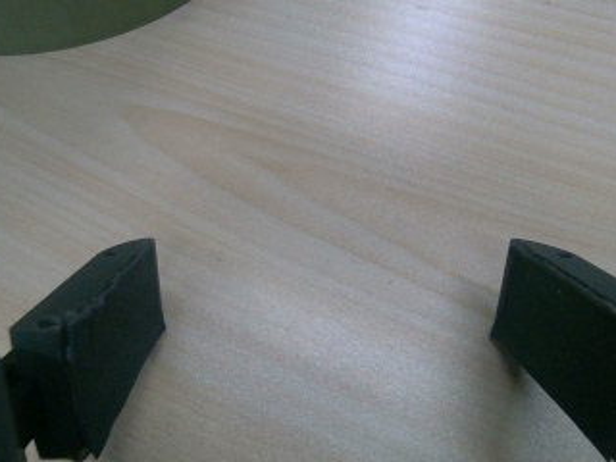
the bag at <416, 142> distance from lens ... not found
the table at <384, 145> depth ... 132 mm
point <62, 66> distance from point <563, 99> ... 174 mm
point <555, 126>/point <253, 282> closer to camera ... point <253, 282>
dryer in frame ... no
